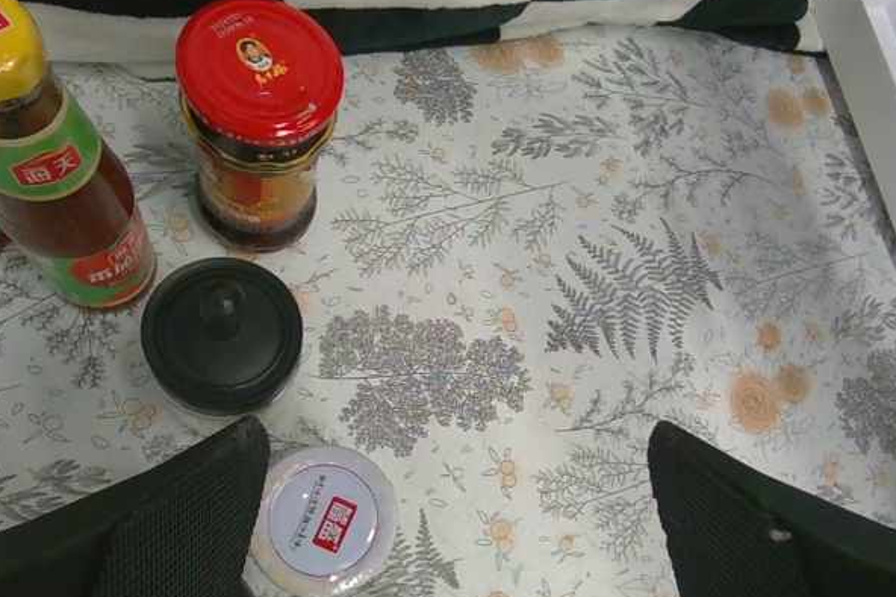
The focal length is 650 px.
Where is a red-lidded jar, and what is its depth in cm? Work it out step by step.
Position in the image: (259, 56)
Edge pixels: (192, 129), (335, 115)
Span in pixels = √((335 − 192)² + (129 − 115)²) = 144 px
True span ≈ 6.0 cm
Distance from the camera = focal length × true span ÷ span in pixels = 650 × 6.0 ÷ 144 = 27.1 cm
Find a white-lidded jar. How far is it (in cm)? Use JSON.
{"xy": [330, 515], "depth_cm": 26.4}
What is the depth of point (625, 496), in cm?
41.5
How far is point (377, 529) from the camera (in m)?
0.269
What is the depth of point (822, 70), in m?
0.580
